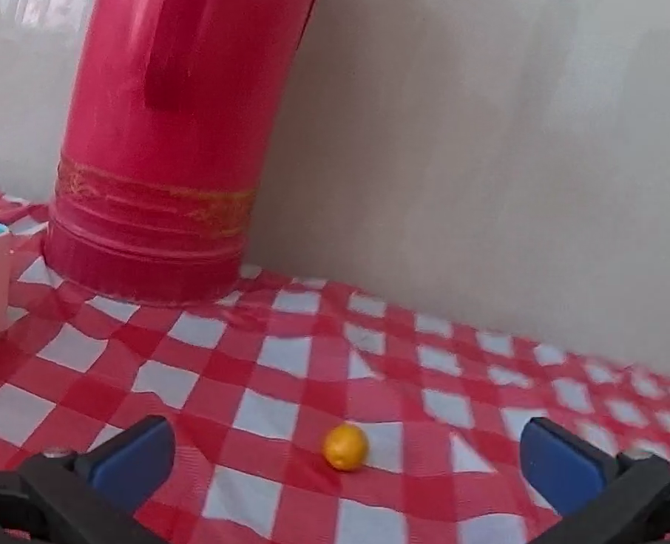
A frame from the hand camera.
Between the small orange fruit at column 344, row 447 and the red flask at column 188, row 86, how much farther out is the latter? 5.6 centimeters.
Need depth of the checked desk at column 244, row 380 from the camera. 30.0 centimeters.
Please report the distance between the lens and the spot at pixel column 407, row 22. 42.8 centimeters.
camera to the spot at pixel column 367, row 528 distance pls 21.9 centimeters.
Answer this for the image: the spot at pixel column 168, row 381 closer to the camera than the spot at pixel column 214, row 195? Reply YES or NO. YES.
